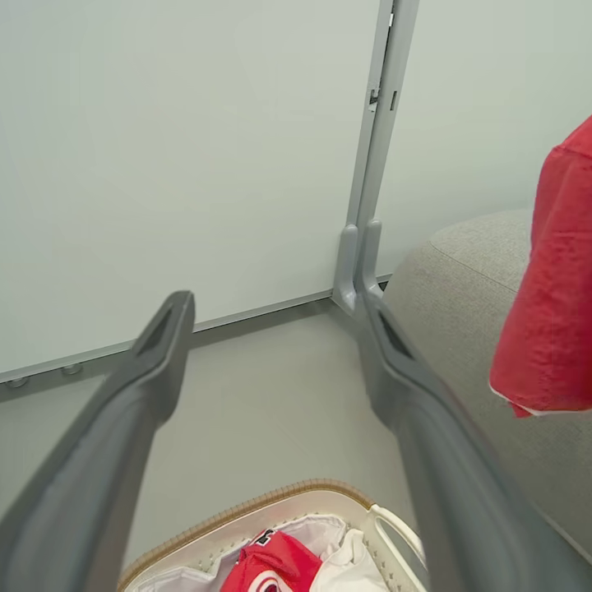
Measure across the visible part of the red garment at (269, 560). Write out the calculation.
True span ≈ 9.2 cm
Opposite edges: (238, 560), (320, 560)
Span in pixels = 320 - 238 = 82 px
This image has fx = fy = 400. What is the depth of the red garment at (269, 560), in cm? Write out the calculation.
Depth = focal length × true span / span in pixels = 400 × 9.2 / 82 = 44.9 cm
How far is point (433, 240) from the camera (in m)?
0.63
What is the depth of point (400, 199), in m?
0.91
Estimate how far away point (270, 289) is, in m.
0.87
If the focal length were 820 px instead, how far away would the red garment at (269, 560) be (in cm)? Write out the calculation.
Depth = focal length × true span / span in pixels = 820 × 9.2 / 82 = 92.0 cm
